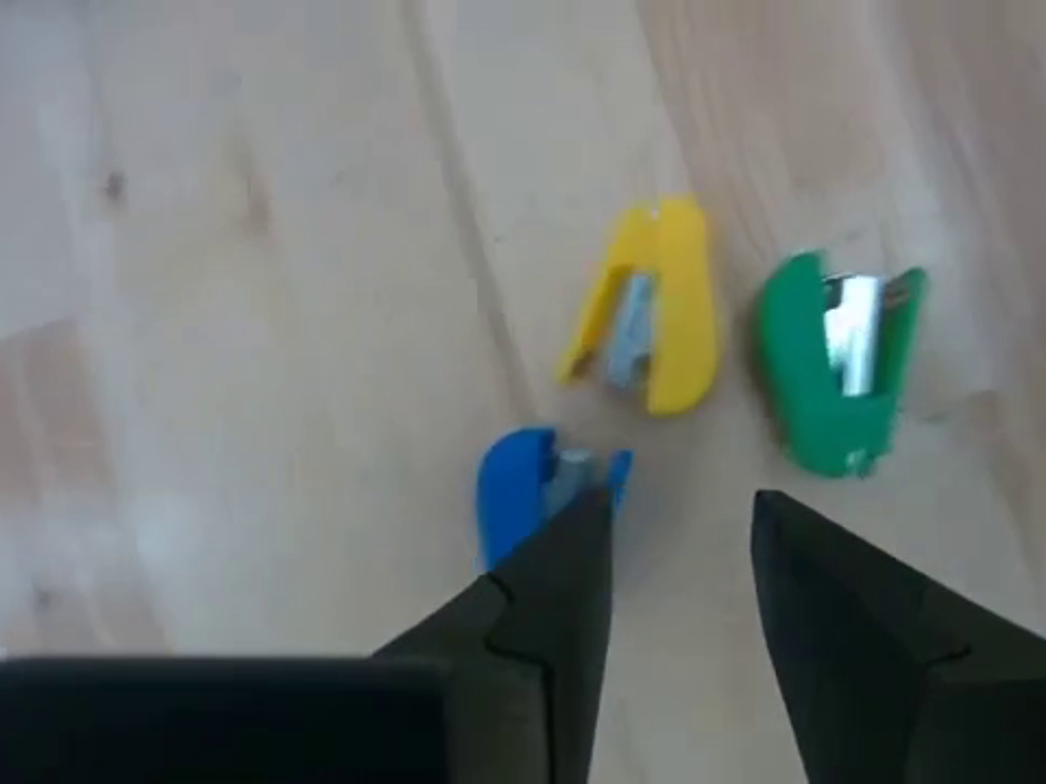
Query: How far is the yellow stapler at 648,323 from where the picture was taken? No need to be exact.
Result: Around 13 centimetres.
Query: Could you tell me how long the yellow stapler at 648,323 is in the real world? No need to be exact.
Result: Around 3 centimetres.
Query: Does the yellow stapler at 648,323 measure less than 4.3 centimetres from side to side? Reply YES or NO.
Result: YES.
